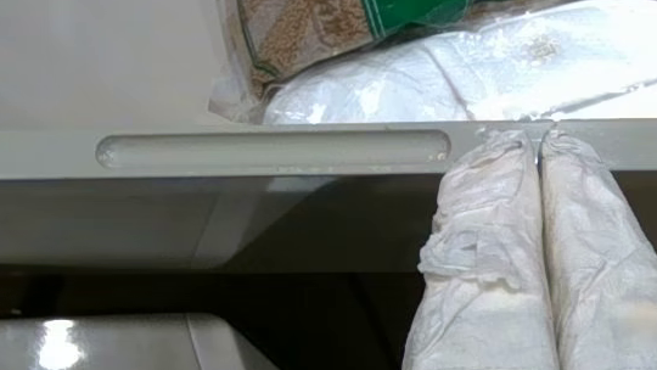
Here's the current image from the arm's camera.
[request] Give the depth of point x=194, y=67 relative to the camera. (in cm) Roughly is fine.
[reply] ~51 centimetres
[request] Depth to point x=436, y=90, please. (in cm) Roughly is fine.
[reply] ~43 centimetres
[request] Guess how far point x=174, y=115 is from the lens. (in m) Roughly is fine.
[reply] ~0.50 metres
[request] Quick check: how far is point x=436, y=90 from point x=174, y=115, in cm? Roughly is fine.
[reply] ~17 centimetres
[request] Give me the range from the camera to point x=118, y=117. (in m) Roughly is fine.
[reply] ~0.51 metres
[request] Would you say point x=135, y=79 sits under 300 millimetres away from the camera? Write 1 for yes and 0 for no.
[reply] 0
